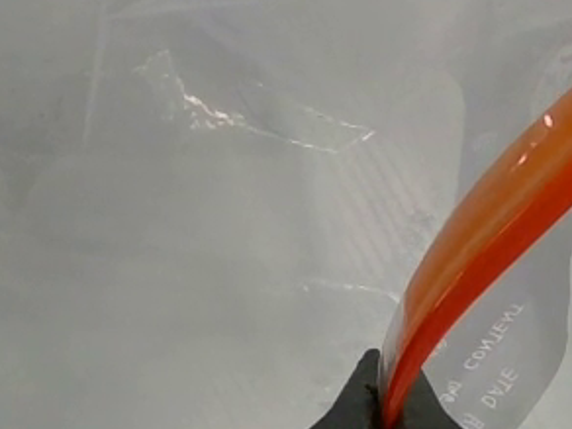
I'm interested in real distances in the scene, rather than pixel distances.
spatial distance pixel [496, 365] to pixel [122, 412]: 15.3 cm
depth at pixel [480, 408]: 31.3 cm
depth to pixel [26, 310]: 27.6 cm
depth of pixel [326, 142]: 29.9 cm
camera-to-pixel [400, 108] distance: 30.5 cm
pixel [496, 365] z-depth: 31.7 cm
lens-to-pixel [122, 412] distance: 28.1 cm
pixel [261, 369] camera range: 29.2 cm
